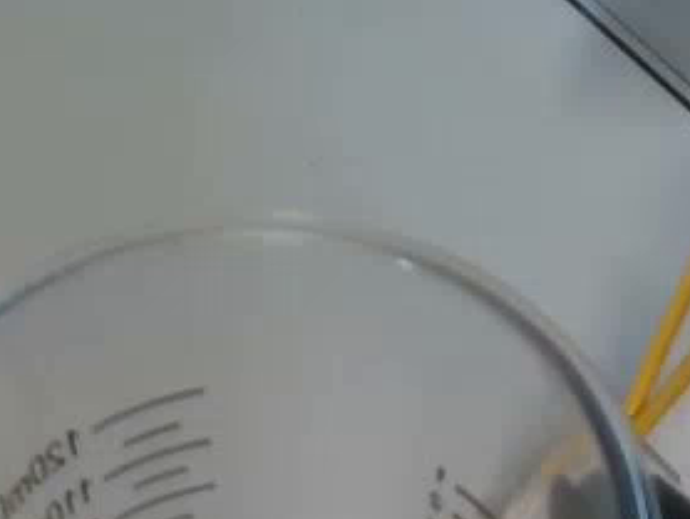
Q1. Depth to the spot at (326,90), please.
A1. About 81.5 cm.

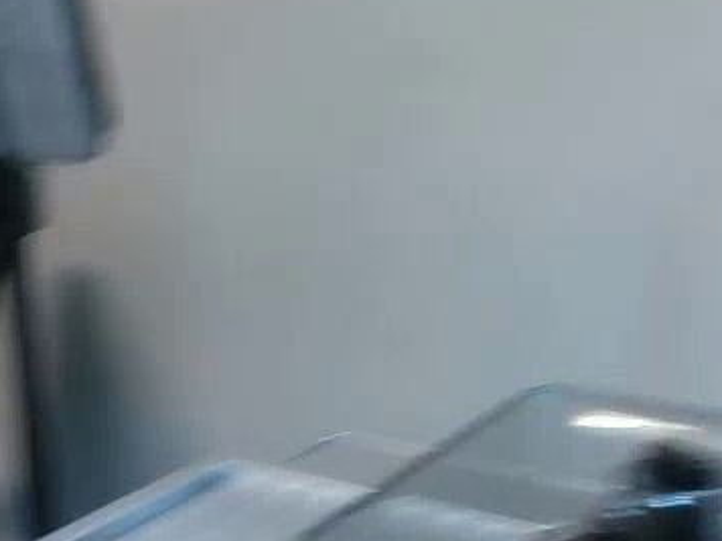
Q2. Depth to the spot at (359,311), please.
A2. About 133.5 cm.

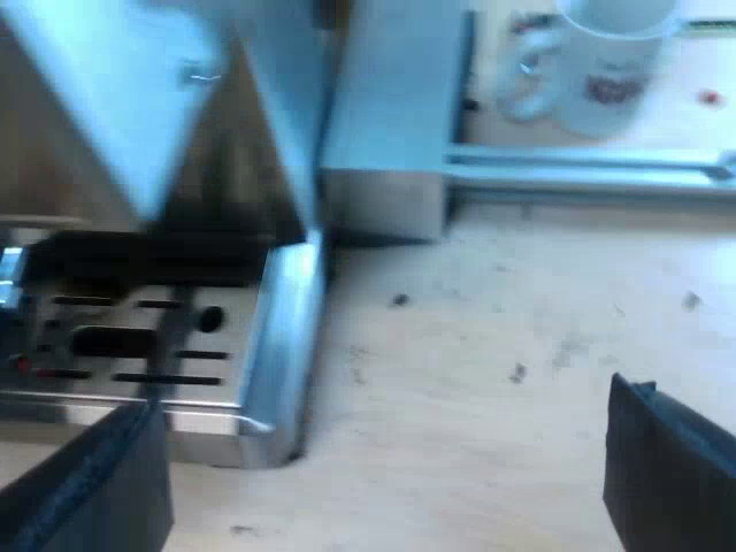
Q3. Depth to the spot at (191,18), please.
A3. About 26.0 cm.

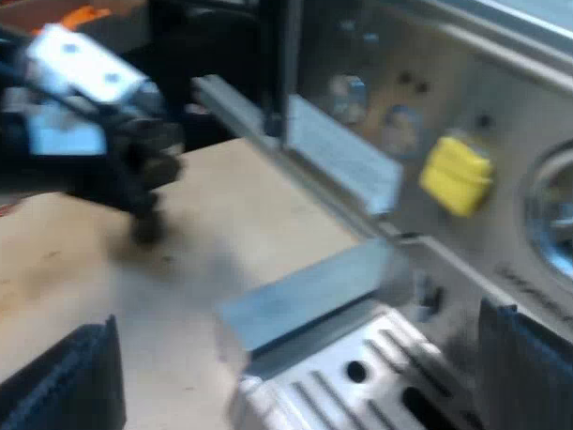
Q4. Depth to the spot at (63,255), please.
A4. About 53.9 cm.

